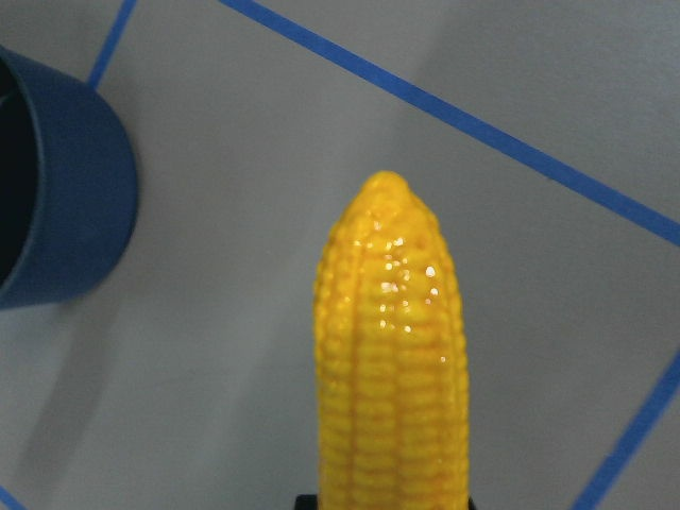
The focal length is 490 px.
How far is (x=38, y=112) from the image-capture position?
0.257 meters

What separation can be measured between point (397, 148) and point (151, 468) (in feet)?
0.891

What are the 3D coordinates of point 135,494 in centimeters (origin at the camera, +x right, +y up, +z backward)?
(-14.3, -16.9, -34.2)

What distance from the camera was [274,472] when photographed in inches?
12.36

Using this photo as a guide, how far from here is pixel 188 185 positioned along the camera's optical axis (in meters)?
0.326

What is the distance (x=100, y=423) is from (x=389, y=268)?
0.312 m

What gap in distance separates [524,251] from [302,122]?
0.500 ft

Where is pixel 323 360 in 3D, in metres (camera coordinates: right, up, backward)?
(-0.004, -0.028, -0.130)

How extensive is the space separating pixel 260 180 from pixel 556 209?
17.6cm

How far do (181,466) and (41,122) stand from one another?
23.2 centimetres

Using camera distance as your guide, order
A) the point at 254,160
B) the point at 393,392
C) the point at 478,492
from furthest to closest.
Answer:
the point at 254,160 → the point at 478,492 → the point at 393,392

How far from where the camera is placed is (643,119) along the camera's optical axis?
10.03 inches

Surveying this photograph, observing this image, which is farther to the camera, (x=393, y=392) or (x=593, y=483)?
(x=593, y=483)

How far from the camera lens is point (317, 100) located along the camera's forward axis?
301 mm

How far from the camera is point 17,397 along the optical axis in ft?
1.210

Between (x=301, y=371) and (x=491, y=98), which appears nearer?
(x=491, y=98)

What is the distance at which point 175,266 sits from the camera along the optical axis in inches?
13.01

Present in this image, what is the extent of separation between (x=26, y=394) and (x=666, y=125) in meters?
0.454

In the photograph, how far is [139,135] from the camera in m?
0.335

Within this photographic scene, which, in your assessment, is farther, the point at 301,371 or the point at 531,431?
the point at 301,371

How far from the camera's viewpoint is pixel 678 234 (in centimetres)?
25.1

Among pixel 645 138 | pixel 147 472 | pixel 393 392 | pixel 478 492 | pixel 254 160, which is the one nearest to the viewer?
pixel 393 392

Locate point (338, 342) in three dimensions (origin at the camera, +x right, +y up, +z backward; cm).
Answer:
(0.0, -2.3, -12.6)
